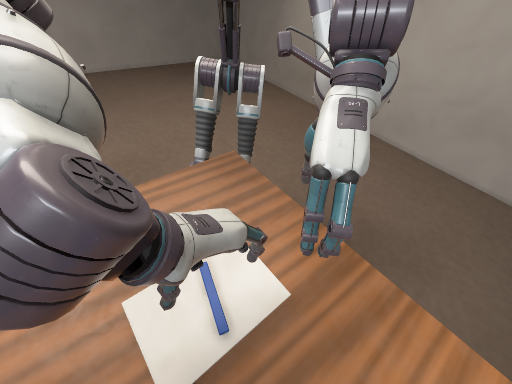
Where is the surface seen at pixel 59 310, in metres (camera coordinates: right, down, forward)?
(-0.114, 0.069, 0.134)

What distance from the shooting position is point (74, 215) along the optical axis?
0.11 metres

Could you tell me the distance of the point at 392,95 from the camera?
2.29 meters

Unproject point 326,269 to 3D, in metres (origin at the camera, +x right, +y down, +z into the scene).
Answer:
(0.155, 0.171, 0.510)

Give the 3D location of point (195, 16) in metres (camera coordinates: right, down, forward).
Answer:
(-0.892, -2.588, 3.412)

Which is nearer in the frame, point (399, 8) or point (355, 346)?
point (399, 8)

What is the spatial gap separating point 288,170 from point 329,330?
5.280ft

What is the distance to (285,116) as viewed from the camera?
2.70 metres

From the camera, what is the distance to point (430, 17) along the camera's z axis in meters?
1.86

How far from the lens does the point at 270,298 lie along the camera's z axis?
449 millimetres

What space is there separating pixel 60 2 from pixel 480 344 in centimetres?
446.7

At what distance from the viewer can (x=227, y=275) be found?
473 millimetres

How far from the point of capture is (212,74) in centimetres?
91.0

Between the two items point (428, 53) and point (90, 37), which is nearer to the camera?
point (428, 53)

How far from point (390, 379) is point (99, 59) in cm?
399.4

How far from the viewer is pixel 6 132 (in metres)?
0.13

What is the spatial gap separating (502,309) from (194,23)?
446.8 cm

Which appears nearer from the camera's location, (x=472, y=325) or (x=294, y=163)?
(x=472, y=325)

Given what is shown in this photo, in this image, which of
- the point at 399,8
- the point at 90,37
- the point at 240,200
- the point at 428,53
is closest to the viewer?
the point at 399,8

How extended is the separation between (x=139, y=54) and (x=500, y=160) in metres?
4.21

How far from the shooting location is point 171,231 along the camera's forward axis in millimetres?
193

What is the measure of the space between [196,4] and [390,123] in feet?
10.32

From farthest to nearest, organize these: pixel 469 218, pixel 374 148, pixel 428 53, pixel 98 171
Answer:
1. pixel 374 148
2. pixel 428 53
3. pixel 469 218
4. pixel 98 171
